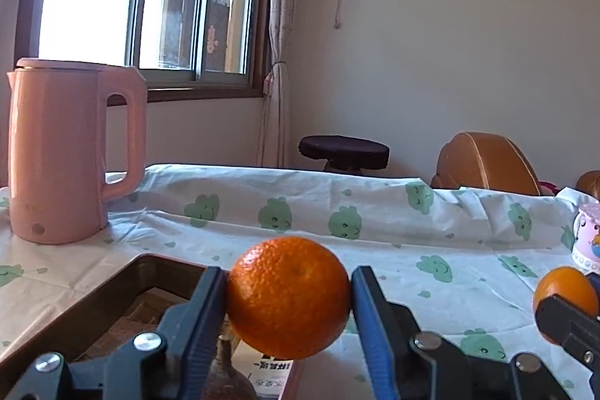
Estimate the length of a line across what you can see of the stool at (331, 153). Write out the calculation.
True size ≈ 56.6 cm
Edge pixels: (298, 150), (388, 159)
Size in the image = √((388 - 298)² + (159 - 150)²) = 90 px
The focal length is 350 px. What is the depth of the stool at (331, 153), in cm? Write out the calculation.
Distance from the camera = focal length × true size / size in the image = 350 × 56.6 / 90 = 220.1 cm
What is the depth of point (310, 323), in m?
0.10
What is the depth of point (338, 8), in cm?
239.0
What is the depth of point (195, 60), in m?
1.80
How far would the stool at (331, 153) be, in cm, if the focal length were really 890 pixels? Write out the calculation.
Distance from the camera = focal length × true size / size in the image = 890 × 56.6 / 90 = 559.7 cm
